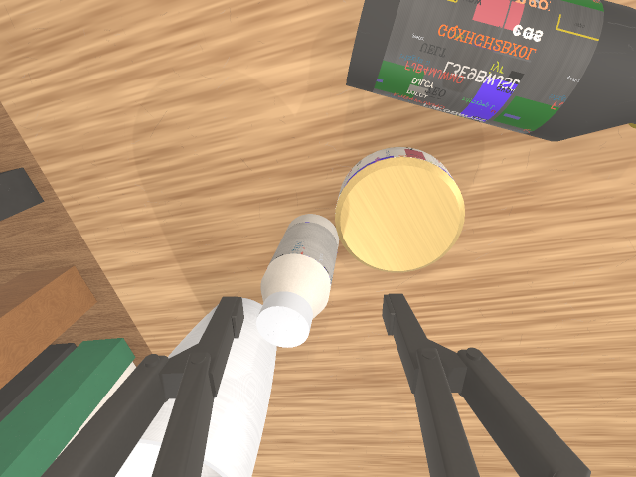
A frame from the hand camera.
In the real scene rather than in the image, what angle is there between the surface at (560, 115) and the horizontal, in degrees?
34

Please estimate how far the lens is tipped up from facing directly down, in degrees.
29

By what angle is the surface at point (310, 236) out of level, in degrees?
90

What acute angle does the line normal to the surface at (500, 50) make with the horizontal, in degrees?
88

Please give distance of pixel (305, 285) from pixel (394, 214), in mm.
76

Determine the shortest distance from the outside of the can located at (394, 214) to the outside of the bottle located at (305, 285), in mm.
8

